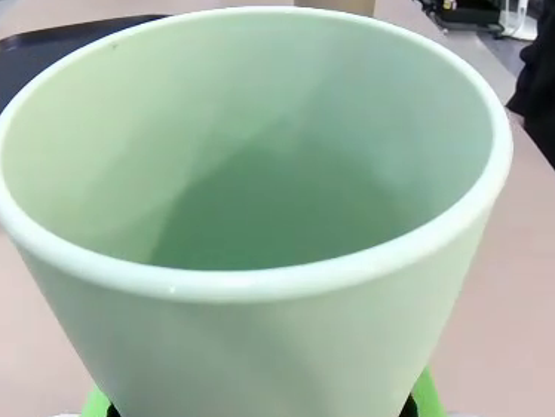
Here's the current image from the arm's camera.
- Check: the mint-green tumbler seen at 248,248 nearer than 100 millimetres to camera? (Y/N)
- N
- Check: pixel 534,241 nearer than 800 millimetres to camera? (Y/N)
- Y
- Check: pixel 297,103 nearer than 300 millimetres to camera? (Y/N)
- Y
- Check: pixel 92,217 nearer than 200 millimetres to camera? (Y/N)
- Y
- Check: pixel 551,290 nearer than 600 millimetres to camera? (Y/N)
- Y
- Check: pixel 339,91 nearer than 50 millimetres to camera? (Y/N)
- N
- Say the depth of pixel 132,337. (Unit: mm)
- That's 63 millimetres.
